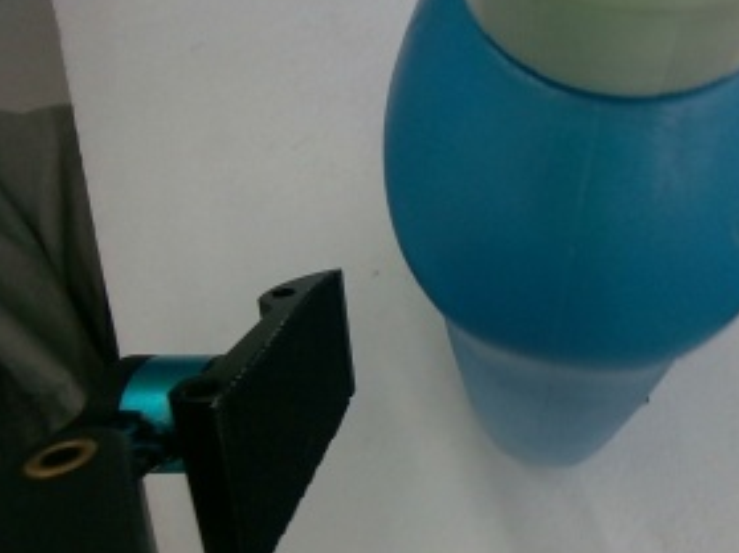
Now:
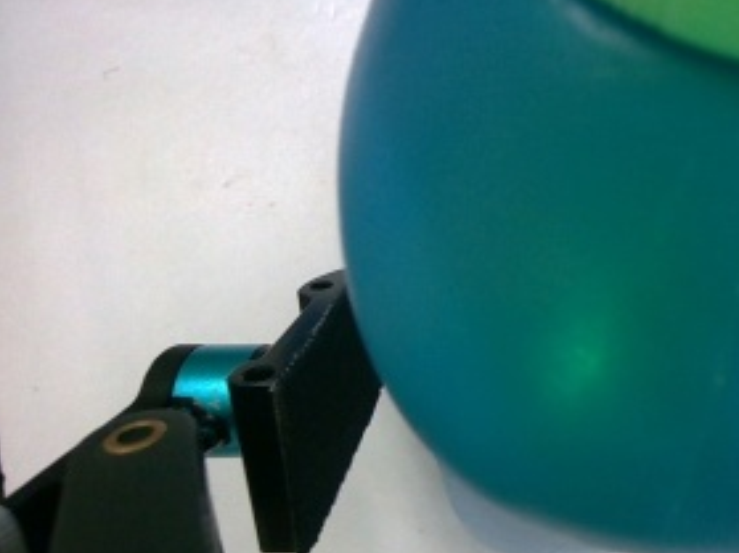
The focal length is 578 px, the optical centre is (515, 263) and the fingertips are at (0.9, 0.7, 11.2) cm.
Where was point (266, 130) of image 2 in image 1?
[327, 100]
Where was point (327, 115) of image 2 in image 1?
[379, 87]
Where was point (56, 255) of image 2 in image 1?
[156, 205]
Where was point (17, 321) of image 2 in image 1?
[128, 260]
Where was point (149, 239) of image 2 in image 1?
[229, 193]
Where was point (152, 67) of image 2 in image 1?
[232, 42]
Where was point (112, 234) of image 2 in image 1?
[199, 188]
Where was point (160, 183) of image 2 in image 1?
[238, 146]
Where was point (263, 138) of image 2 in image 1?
[325, 107]
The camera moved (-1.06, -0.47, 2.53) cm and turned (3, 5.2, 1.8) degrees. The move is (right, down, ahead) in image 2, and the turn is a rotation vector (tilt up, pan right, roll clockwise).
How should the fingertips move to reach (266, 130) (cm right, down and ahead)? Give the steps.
In image 1: (327, 100)
Lens distortion: small
Corrected for the turn = (327, 100) rotated by (-3, -5.2, -1.8) degrees = (265, 134)
Parallax in y = 134 - 130 = 4 px, too small to triangulate
Depth: about 23.6 cm
Right of the camera: about -10.3 cm
Down from the camera: about -5.5 cm
Offset = (right, down, depth) - fingertips = (-10.3, -5.5, 23.6) - (0.9, 0.7, 11.2) = (-11.2, -6.2, 12.4) cm
Between the fingers? no
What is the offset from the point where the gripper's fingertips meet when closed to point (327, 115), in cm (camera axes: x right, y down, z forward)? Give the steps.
In image 1: (379, 87)
Lens distortion: small
Corrected for the turn = (379, 87) rotated by (-3, -5.2, -1.8) degrees = (320, 121)
Parallax in x = 320 - 327 = -7 px, too small to triangulate
Depth: about 24.0 cm
Right of the camera = (x - centre x) * depth / focal length = (327 - 515) * 24.0 / 578 = -7.8 cm
Down from the camera = (y - centre y) * depth / focal length = (115 - 263) * 24.0 / 578 = -6.1 cm
Offset = (right, down, depth) - fingertips = (-7.8, -6.1, 24.0) - (0.9, 0.7, 11.2) = (-8.7, -6.8, 12.8) cm
Between the fingers? no
